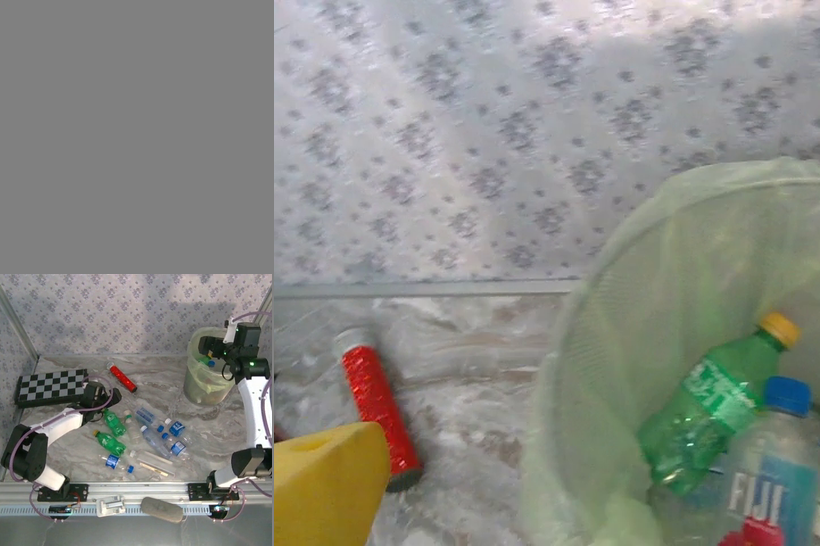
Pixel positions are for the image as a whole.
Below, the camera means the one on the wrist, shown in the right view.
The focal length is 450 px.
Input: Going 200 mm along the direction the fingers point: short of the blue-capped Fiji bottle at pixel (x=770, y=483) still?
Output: No.
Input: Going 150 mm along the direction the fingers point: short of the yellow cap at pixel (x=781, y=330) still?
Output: Yes.
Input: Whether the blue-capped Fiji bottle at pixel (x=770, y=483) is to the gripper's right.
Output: Yes.
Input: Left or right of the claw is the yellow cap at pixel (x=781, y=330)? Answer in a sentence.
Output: To bring the tool in line with the yellow cap at pixel (x=781, y=330), nudge it right.
